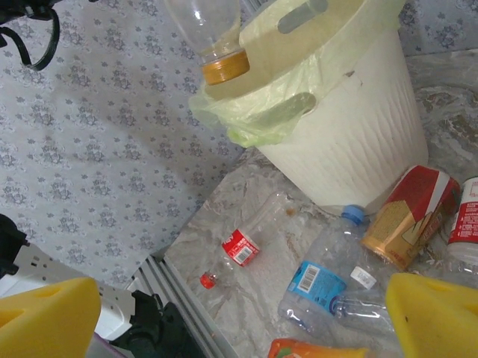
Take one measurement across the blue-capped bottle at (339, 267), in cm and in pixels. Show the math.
Real span ~ 17.4 cm
Edge pixels: (302, 327), (364, 228)
Apparent span = sqrt((364 - 302)**2 + (327 - 228)**2) = 117 px
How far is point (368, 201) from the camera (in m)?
0.45
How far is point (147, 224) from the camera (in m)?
0.81
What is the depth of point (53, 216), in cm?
67.8
